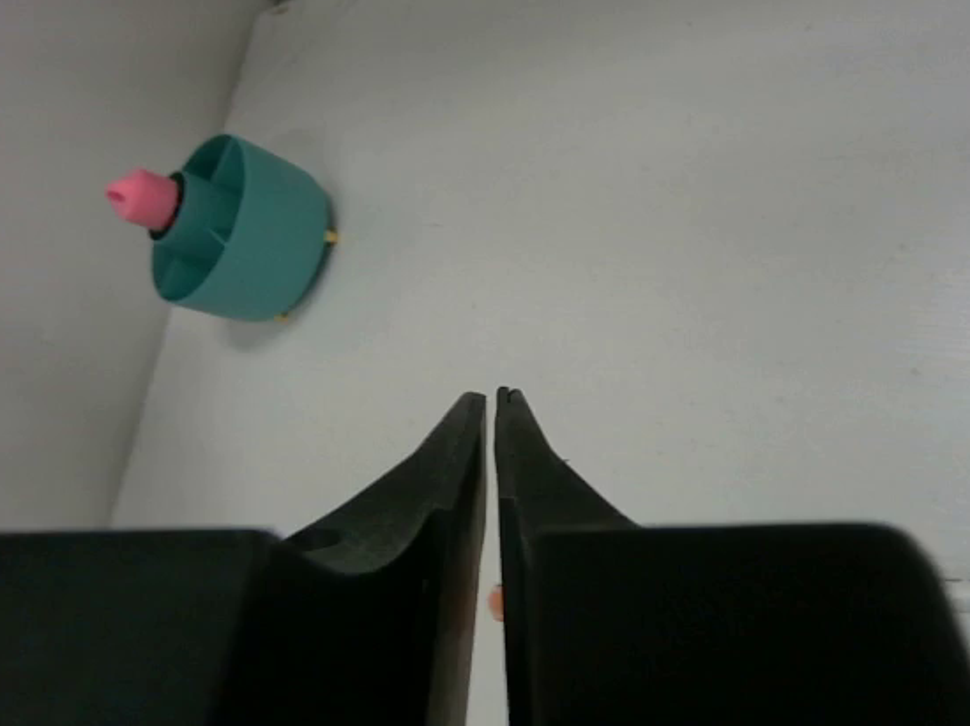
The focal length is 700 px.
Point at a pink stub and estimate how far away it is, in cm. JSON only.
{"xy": [143, 196], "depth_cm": 51.8}
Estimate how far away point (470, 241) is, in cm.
49.9
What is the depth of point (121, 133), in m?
0.741
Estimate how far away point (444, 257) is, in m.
0.512
